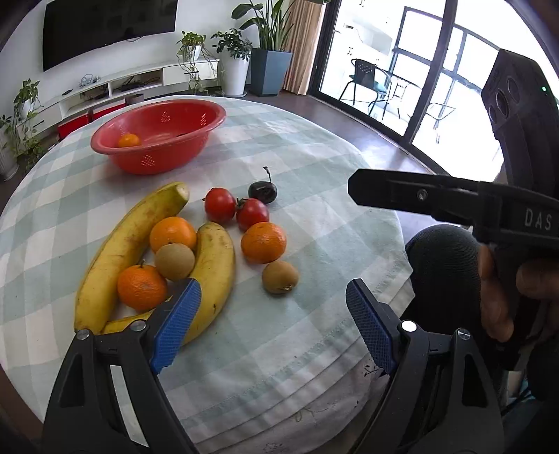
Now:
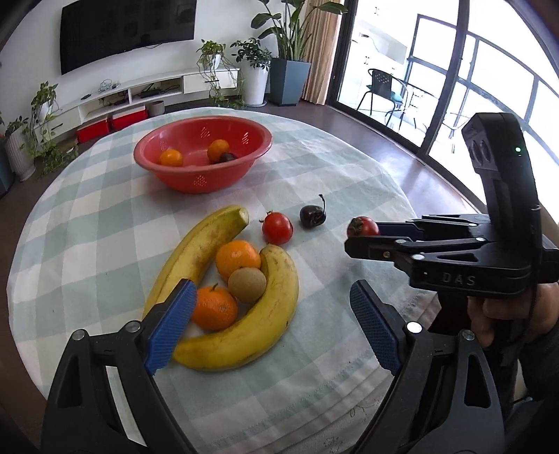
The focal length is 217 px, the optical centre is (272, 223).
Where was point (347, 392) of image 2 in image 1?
[290, 391]
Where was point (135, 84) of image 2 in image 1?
[115, 77]
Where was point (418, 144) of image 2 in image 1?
[401, 133]
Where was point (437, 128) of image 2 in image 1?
[420, 118]
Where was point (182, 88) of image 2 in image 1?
[162, 80]
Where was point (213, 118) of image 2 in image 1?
[174, 102]
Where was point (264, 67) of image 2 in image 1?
[244, 58]
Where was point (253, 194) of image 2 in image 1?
[203, 173]
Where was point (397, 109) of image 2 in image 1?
[381, 99]
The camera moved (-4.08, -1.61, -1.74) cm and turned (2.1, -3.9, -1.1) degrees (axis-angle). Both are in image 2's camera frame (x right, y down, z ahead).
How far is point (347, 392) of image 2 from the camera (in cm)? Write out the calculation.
In image 1: (290, 391)
Lens distortion: too large to triangulate
Depth by eye: about 12.3 cm
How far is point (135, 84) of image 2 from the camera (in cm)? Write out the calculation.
In image 1: (115, 77)
Lens distortion: too large to triangulate
Depth by eye: about 125.7 cm
